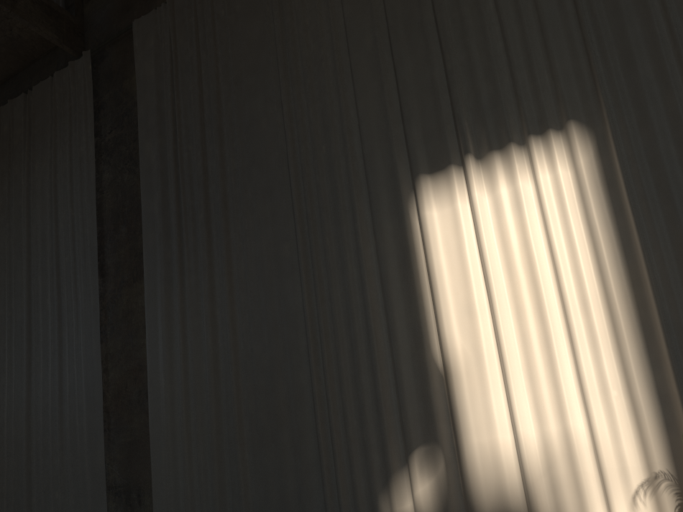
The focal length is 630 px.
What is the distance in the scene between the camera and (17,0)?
10.1 meters

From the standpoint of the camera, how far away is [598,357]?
565 centimetres

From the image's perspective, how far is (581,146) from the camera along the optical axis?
20.6 feet

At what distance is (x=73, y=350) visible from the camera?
921cm

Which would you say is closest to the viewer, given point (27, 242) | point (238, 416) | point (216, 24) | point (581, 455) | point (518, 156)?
point (581, 455)

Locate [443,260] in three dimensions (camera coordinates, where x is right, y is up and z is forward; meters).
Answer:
(1.06, -0.05, 6.67)

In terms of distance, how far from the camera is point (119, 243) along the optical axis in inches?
374

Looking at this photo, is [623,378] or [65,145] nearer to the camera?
[623,378]

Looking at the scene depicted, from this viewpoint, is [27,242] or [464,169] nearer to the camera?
[464,169]

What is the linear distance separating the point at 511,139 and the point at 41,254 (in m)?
7.48

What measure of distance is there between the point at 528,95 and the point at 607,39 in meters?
0.84

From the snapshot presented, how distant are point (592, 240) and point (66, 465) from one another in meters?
7.53

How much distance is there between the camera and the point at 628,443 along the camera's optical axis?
5344 mm

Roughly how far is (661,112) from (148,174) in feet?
21.6

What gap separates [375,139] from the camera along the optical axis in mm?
7484

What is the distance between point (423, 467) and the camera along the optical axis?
615cm

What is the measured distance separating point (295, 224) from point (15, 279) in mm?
5504

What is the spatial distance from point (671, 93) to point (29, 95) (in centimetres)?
1010

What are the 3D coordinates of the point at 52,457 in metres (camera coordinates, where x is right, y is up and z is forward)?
(-4.19, -2.90, 8.81)

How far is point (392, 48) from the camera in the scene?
767 cm

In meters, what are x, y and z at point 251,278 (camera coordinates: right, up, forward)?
(-1.12, -0.29, 7.86)

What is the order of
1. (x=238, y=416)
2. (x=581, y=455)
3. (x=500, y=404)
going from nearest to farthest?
(x=581, y=455)
(x=500, y=404)
(x=238, y=416)

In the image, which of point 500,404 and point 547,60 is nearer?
point 500,404
